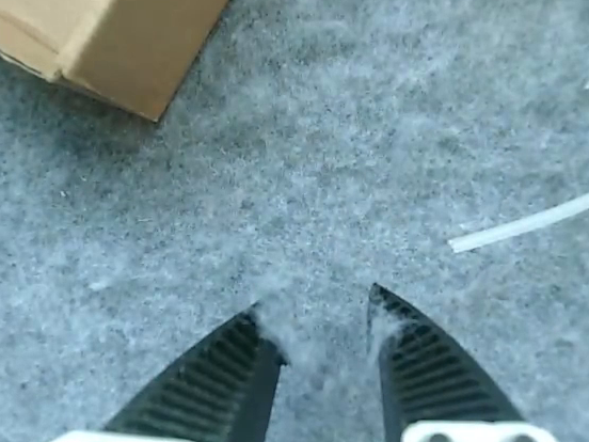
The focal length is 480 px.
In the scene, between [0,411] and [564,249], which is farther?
[0,411]

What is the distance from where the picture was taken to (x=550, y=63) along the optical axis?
12.7cm

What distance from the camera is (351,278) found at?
132mm

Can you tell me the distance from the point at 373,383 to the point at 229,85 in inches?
3.71

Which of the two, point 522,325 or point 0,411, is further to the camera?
point 0,411

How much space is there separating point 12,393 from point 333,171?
0.119 m

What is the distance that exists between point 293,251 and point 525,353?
66mm

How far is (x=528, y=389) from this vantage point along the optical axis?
0.398ft

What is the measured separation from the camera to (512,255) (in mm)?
125

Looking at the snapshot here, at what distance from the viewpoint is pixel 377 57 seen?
0.446ft

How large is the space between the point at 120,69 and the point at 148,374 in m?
0.084

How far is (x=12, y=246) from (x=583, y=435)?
170 mm

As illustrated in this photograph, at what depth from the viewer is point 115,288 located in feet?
0.477

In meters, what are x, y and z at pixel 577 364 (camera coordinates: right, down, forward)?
(0.071, 0.036, 0.119)

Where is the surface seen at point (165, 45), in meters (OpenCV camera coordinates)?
(-0.034, -0.047, 0.130)

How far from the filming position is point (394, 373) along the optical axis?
0.314 ft

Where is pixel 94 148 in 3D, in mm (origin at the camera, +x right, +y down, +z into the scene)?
(-62, -22, 151)

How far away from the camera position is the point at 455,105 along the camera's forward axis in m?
0.131

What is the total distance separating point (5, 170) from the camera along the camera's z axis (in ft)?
0.513

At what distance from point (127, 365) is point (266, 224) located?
5.9 cm

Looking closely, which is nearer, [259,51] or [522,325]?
[522,325]
